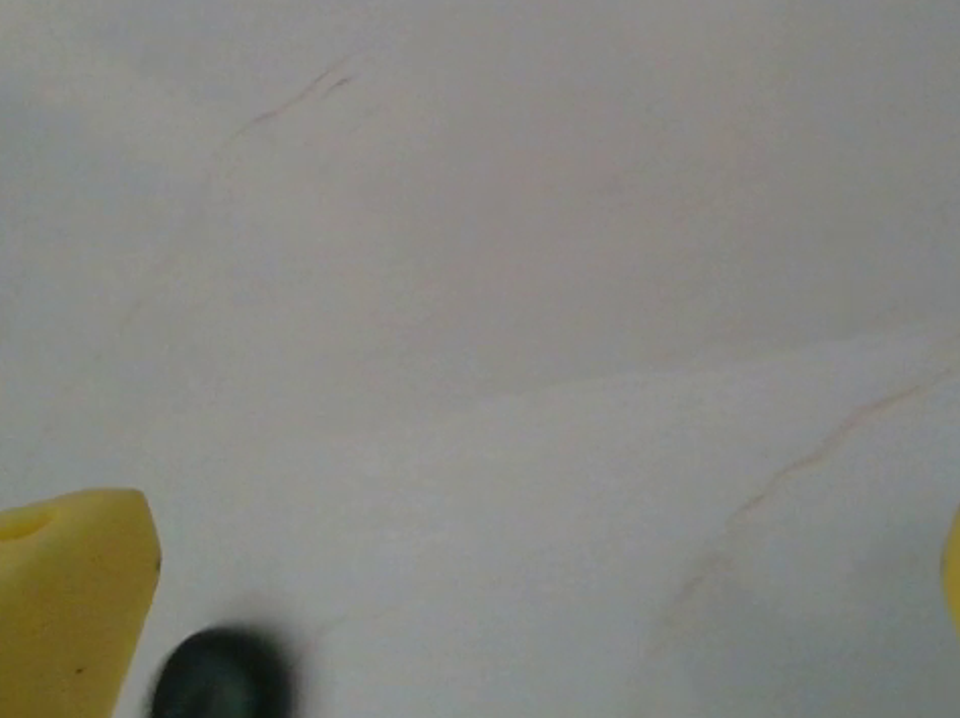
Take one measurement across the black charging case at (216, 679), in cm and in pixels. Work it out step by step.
True size ≈ 4.3 cm
Edges: (157, 679), (291, 679)
Size in pixels = 291 − 157 = 134 px
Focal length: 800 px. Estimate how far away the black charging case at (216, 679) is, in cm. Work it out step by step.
Distance = focal length × true size / size in pixels = 800 × 4.3 / 134 = 25.7 cm
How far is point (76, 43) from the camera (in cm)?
42.8
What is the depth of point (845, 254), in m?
0.231
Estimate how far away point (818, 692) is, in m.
0.197
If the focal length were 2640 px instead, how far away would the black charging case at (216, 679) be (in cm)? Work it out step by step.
Distance = focal length × true size / size in pixels = 2640 × 4.3 / 134 = 84.7 cm
